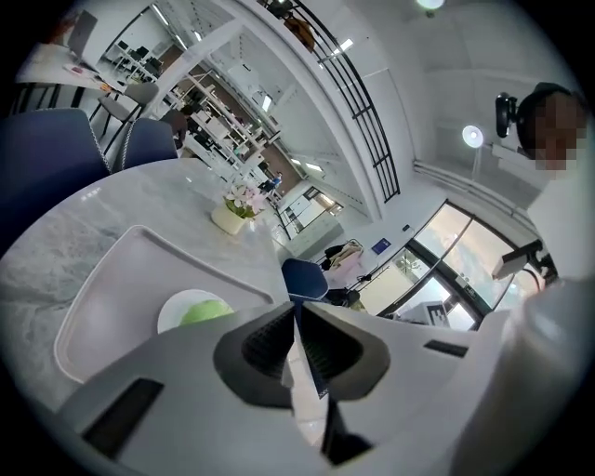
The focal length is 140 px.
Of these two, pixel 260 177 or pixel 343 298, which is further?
pixel 260 177

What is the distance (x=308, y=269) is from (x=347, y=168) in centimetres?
276.9

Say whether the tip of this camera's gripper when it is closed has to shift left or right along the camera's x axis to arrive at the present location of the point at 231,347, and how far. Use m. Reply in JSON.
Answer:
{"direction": "left", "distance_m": 0.037}

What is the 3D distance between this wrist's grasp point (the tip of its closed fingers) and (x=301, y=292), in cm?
75.4

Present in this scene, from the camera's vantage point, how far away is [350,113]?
7.084 ft

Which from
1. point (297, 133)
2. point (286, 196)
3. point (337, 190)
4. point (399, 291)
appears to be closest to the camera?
point (399, 291)

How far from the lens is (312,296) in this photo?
2.502ft

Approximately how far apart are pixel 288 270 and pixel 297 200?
4.409m

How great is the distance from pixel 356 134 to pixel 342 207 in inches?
96.35

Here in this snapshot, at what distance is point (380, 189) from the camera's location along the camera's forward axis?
10.140 feet

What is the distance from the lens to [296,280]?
2.947 ft

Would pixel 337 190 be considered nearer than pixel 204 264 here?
No

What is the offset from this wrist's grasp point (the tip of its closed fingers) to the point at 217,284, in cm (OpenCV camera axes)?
(-18.9, 6.3, 17.6)

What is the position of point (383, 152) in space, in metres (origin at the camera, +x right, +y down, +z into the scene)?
(2.105, -1.964, 2.818)

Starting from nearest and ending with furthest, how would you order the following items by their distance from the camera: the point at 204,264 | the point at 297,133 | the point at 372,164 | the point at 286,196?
1. the point at 204,264
2. the point at 372,164
3. the point at 297,133
4. the point at 286,196

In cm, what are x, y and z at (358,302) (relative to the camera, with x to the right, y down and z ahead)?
(137.0, 152.7, 279.5)

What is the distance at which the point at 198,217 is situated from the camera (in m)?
0.406

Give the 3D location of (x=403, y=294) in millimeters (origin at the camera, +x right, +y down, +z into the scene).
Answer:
(2238, 1273, 2416)

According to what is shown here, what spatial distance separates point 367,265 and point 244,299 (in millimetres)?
3122

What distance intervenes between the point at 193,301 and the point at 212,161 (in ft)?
8.829

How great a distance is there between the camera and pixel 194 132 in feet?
8.665

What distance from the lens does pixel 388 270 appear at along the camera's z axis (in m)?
2.844

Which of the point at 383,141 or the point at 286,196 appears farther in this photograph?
the point at 286,196

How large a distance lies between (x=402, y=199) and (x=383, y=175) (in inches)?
35.68

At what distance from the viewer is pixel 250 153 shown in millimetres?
2429

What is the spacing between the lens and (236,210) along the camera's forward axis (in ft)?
1.557

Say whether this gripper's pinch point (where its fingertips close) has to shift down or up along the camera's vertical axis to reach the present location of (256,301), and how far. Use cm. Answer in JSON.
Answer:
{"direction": "down", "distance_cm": 13.1}
